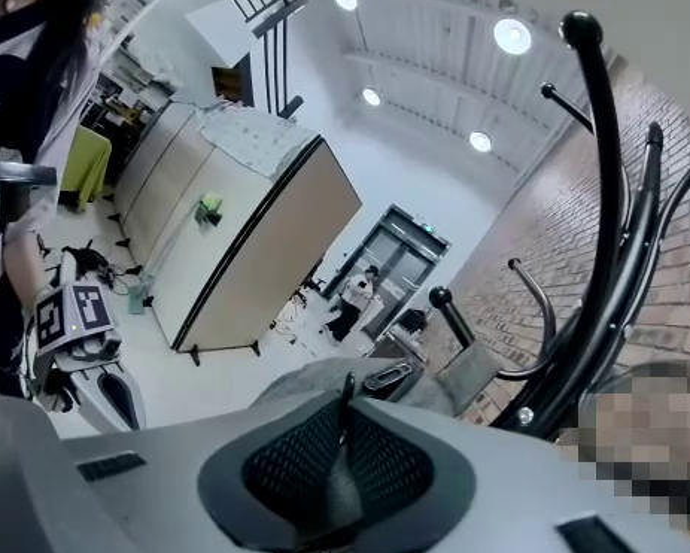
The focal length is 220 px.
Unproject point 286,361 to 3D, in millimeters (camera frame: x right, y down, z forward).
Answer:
(-621, 902, 2266)

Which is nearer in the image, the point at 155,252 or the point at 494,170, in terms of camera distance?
the point at 155,252

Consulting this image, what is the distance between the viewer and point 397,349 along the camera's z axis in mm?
1633

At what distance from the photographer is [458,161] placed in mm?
4744

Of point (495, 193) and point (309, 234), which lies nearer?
point (309, 234)

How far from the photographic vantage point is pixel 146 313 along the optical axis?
1392 mm

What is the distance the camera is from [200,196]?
4.702 feet

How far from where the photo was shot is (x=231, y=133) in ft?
4.75

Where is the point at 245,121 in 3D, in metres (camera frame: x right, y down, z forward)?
(-0.756, -1.170, 1.427)

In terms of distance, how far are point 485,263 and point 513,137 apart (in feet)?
10.82

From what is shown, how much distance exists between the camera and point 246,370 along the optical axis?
5.695 ft

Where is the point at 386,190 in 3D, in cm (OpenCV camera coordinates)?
(101.3, -212.0, 524.6)

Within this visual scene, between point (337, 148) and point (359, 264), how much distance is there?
3.18 m

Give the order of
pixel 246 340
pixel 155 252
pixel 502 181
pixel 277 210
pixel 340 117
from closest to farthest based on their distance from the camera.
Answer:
pixel 277 210, pixel 155 252, pixel 246 340, pixel 502 181, pixel 340 117

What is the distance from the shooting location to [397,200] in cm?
515.4

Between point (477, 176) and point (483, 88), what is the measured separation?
197.2cm

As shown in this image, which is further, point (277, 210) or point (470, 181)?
point (470, 181)

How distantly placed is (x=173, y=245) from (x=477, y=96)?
213.59 inches

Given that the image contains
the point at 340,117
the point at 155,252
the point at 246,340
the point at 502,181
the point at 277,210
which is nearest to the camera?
the point at 277,210

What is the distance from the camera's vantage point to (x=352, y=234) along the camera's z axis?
540.7cm

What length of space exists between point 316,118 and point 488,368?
19.633ft

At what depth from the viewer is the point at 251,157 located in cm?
132.1

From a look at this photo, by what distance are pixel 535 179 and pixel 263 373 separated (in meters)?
4.50
